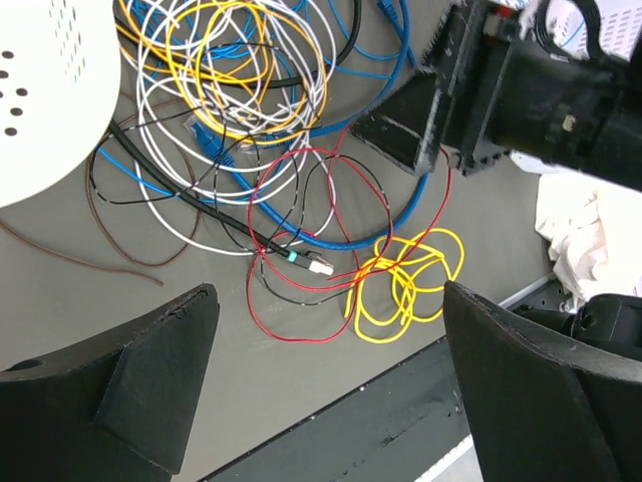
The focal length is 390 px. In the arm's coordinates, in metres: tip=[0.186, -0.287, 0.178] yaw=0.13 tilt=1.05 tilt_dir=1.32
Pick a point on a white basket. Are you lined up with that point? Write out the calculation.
White basket: at (58, 44)
Spot straight below the gripper: (211, 279)
Error right in the picture: about -0.098 m
Error up in the picture: about 0.137 m
Picture right, in the arm's axes = (cos(yaw), sin(yaw)) = (cos(0.13), sin(0.13)) = (0.992, 0.130)
Picture up, in the arm's axes = (-sin(yaw), cos(yaw)) = (-0.130, 0.992)
Move = error right * picture right + error up * picture up = -0.098 * (0.992, 0.130) + 0.137 * (-0.130, 0.992) = (-0.115, 0.123) m
Target = tip + move = (0.186, -0.287) + (-0.115, 0.123) = (0.071, -0.164) m
Length of the move = sqrt((-0.115)^2 + 0.123^2) = 0.168 m
Lined up (within 0.02 m)? 0.168 >= 0.02, so no
